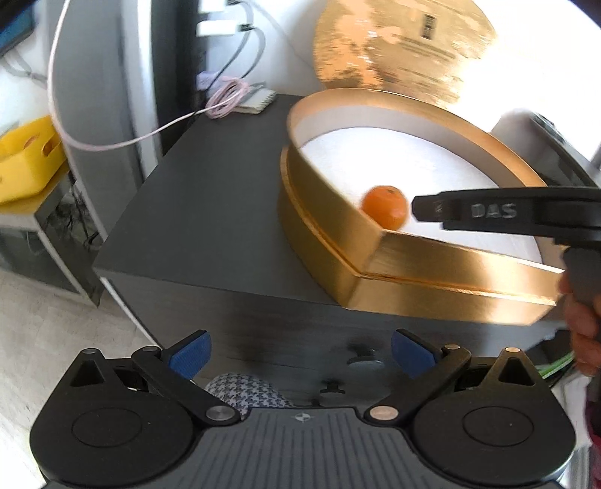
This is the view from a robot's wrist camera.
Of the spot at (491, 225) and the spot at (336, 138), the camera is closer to the spot at (491, 225).
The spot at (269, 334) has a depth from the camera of 0.281 m.
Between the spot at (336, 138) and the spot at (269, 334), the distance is 0.270 m.
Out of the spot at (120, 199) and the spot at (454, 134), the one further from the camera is the spot at (120, 199).
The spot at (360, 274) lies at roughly 0.189 m from the camera.
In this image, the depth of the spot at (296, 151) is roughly 0.198 m.
